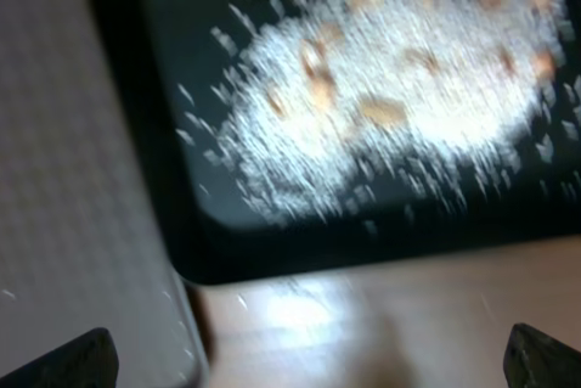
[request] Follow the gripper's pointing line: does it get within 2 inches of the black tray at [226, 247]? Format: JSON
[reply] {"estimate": false}
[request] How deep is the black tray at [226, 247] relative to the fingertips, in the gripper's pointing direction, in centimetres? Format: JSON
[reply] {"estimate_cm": 16.1}
